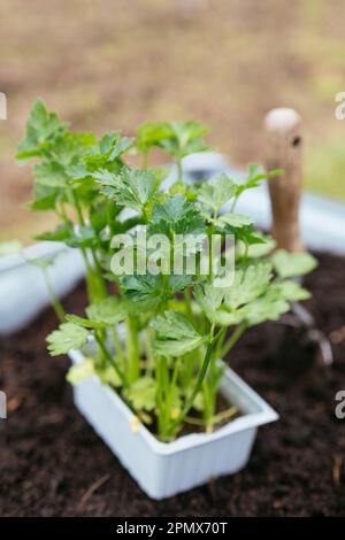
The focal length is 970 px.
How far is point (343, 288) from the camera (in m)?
0.994
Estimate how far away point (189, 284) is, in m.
0.614
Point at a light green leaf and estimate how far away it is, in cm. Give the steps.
Pixel: (128, 186)
Edge pixels: (92, 175), (154, 192)
Span in pixels = √((154 - 92)² + (192 - 175)²) = 64 px
Physical span ≈ 4.1 cm
Distance from the camera = focal length · physical span / span in pixels = 970 · 4.1 / 64 = 62.1 cm
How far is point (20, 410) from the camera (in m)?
0.844
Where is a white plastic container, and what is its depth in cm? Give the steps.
Pixel: (182, 452)
Edge pixels: (92, 426), (251, 445)
Span in pixels = √((251 - 92)² + (445 - 426)²) = 160 px
Physical span ≈ 12.2 cm
Distance from the camera = focal length · physical span / span in pixels = 970 · 12.2 / 160 = 74.0 cm
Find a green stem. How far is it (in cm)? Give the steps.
Pixel: (198, 380)
Edge pixels: (170, 432), (222, 329)
Span in pixels = √((222 - 170)² + (432 - 329)²) = 115 px
Physical span ≈ 8.4 cm
Distance from the camera = focal length · physical span / span in pixels = 970 · 8.4 / 115 = 70.9 cm
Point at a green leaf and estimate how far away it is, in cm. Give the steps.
Pixel: (153, 287)
Edge pixels: (122, 288), (190, 284)
Span in pixels = √((190 - 122)² + (288 - 284)²) = 68 px
Physical span ≈ 4.4 cm
Distance from the camera = focal length · physical span / span in pixels = 970 · 4.4 / 68 = 62.8 cm
